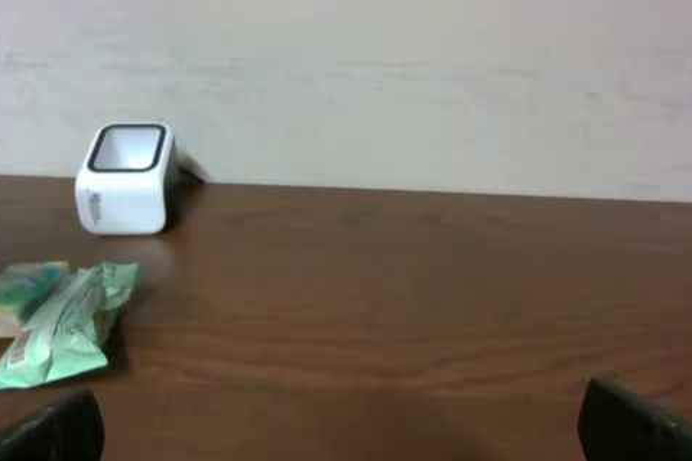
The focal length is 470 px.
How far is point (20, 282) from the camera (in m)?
0.353
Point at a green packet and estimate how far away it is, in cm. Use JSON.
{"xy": [55, 349], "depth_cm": 29.8}
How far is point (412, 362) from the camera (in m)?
0.338
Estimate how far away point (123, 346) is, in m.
0.346
